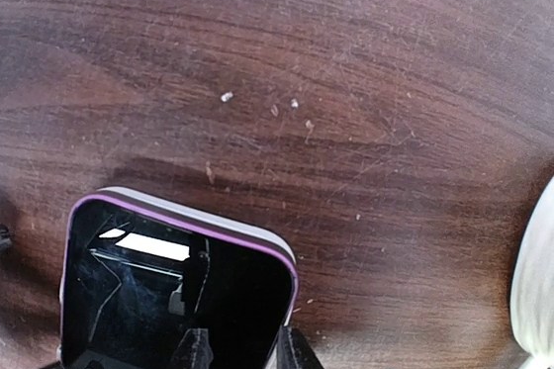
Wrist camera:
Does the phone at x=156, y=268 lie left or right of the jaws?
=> left
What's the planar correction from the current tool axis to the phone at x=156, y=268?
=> left by 1.0 inches, up by 0.9 inches
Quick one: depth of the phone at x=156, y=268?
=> 3.6 inches
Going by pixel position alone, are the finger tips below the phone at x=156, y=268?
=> yes
